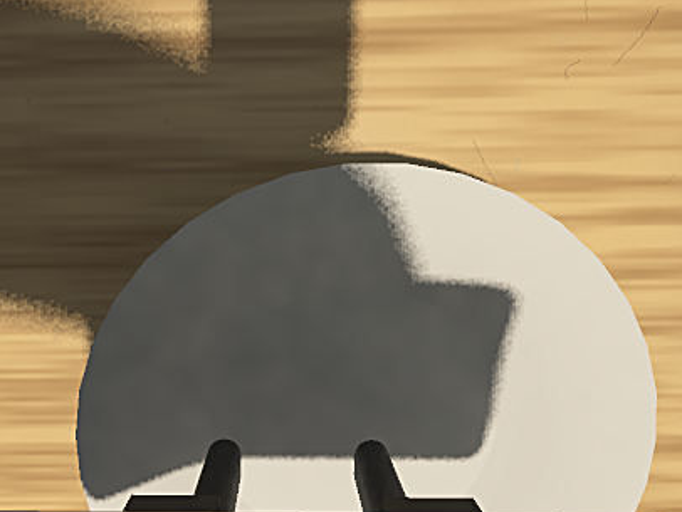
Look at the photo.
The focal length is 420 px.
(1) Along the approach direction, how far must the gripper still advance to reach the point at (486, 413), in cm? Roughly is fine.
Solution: Roughly 2 centimetres.
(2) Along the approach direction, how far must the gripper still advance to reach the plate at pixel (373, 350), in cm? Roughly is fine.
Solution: Roughly 2 centimetres.
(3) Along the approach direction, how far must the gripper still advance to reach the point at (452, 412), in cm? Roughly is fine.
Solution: Roughly 2 centimetres.
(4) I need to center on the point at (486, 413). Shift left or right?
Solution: The point at (486, 413)? right.
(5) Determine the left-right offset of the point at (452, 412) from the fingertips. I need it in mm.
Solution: Just about 56 millimetres right.
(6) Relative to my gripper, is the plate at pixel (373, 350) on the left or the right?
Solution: Easy: right.
